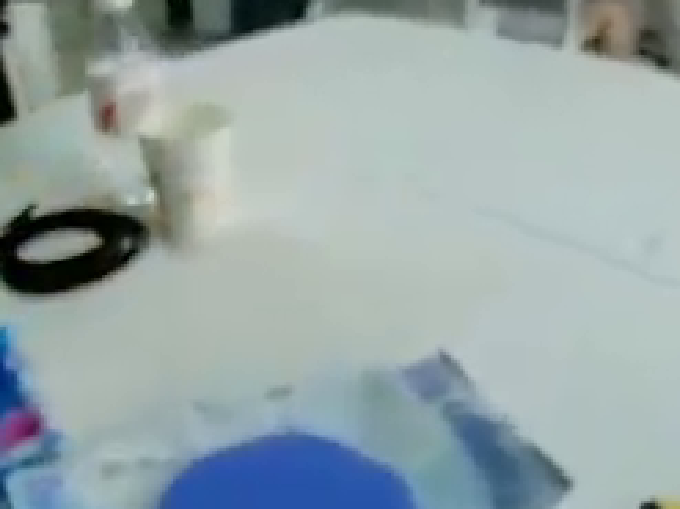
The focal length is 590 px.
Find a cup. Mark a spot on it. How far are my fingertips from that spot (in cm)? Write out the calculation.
Where the fingertips would meet: at (340, 488), depth ≈ 12.8 cm
Cup: at (188, 141), depth ≈ 36.3 cm
Forward = object depth - fingertip depth = 36.3 - 12.8 = 23.5 cm
Right of the fingertips ≈ -7.7 cm
Down from the fingertips ≈ -12.4 cm
Distance = √(forward² + right² + down²) = √(23.5² + (-7.7)² + (-12.4)²) = 27.7 cm
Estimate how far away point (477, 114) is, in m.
0.593
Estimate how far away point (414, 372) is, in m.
0.267
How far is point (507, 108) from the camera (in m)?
0.605
